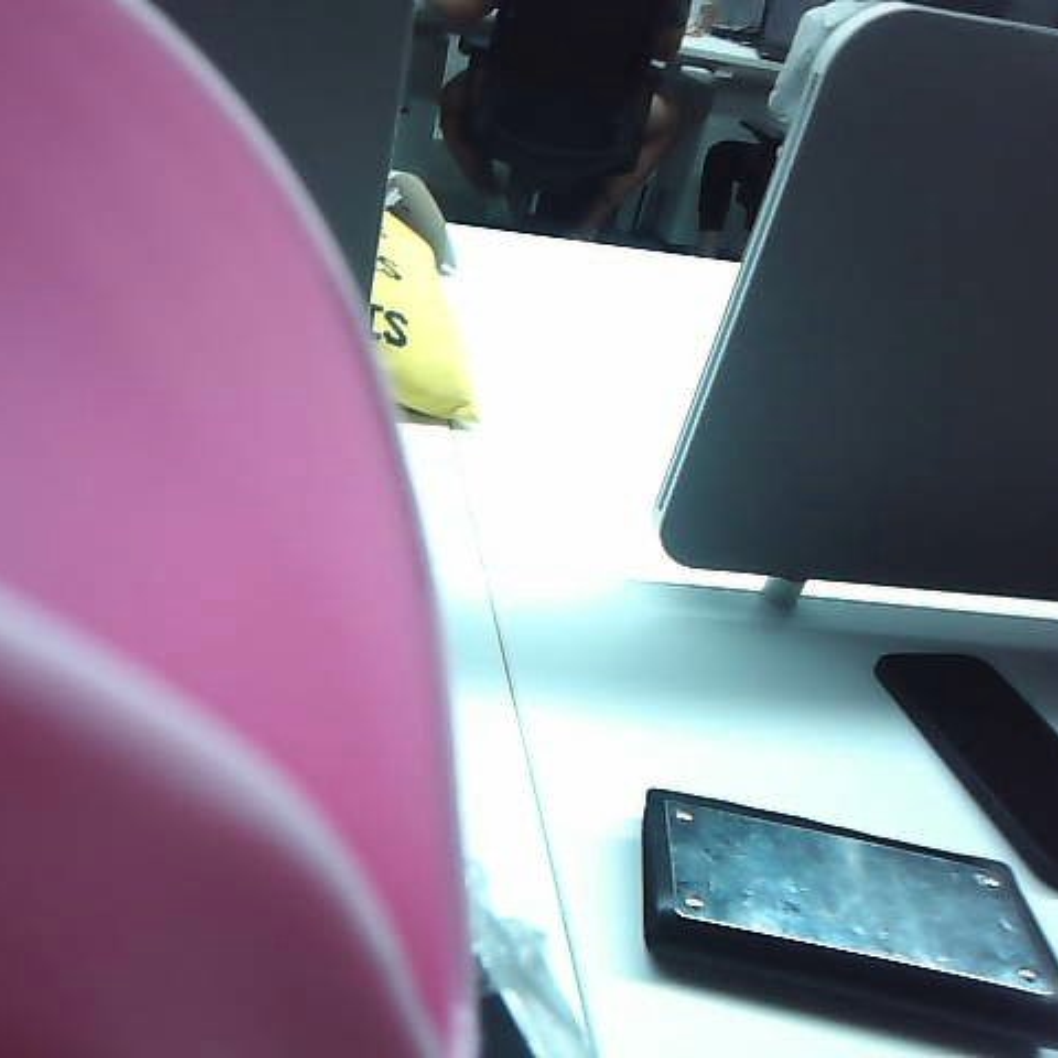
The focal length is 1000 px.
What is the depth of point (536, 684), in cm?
55.0
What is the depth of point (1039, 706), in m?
0.60
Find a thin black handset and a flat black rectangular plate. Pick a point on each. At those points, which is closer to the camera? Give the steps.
Thin black handset: pixel (995, 763), depth ≈ 53.5 cm
Flat black rectangular plate: pixel (849, 907), depth ≈ 42.2 cm
Comparison: 42.2 < 53.5
Closer to the camera: flat black rectangular plate
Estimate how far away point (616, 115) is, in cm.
271.7
